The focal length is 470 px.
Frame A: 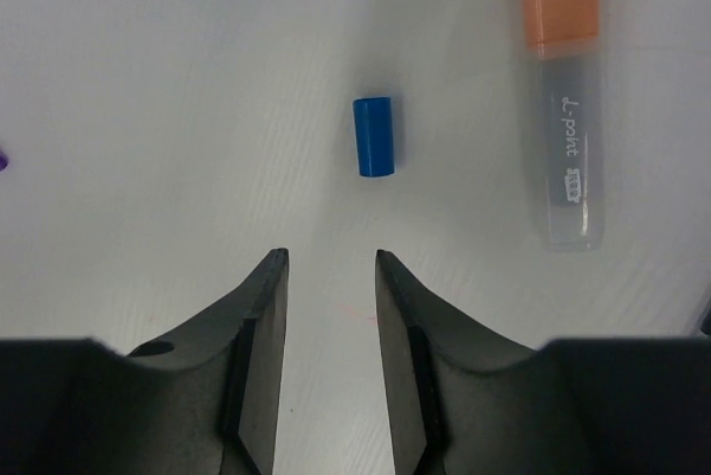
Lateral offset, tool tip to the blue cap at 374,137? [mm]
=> 17 millimeters right
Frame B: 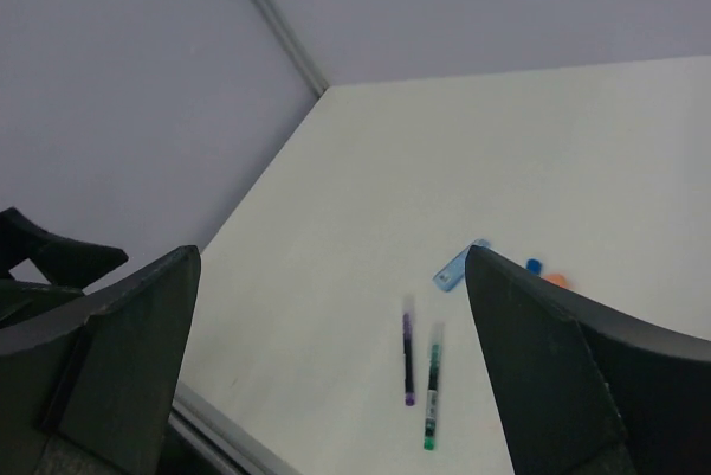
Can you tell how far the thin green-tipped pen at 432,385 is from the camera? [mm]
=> 506 millimeters
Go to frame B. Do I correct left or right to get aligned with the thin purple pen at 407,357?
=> Right
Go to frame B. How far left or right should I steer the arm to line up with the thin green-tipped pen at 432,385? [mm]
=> 107 millimeters right
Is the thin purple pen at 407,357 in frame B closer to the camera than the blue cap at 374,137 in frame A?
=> No
